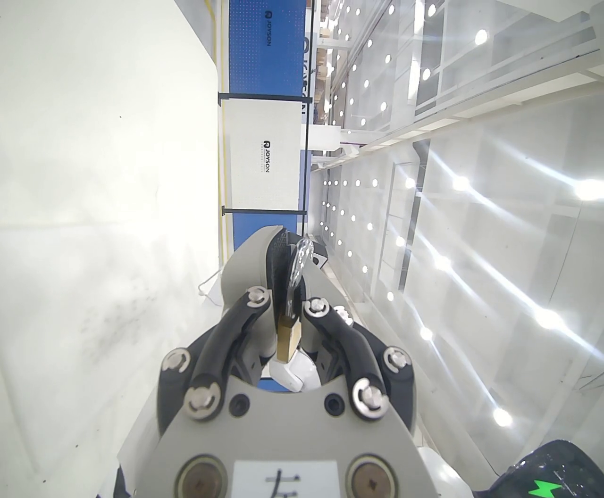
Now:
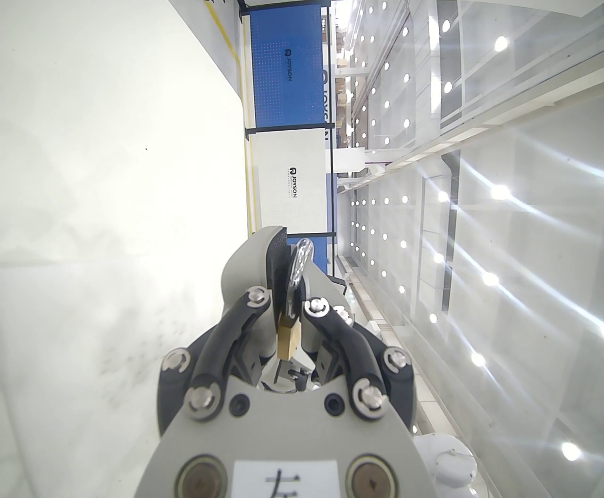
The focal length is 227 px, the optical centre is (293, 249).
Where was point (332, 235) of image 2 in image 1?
[302, 213]
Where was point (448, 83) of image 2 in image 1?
[427, 70]
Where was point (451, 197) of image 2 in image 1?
[417, 185]
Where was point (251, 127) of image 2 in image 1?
[224, 92]
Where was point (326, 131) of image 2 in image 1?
[304, 105]
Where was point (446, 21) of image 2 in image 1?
[432, 5]
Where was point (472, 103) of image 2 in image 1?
[447, 94]
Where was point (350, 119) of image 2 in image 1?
[329, 94]
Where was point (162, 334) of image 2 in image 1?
[136, 299]
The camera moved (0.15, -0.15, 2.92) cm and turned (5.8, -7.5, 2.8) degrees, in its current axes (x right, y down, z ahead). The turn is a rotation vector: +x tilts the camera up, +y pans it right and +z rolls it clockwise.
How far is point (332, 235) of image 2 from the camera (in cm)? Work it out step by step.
Match in image 1: (302, 213)
Lens distortion: small
Without the rotation = (302, 213) rotated by (-5.8, 7.5, -2.8) degrees = (331, 235)
Disparity in x = 331 - 332 = -1 px, too small to triangulate
Depth by eye ≈ 290.0 cm
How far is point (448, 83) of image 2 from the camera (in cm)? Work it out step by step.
Match in image 1: (427, 70)
Lens distortion: too large to triangulate
Depth by eye ≈ 365.8 cm
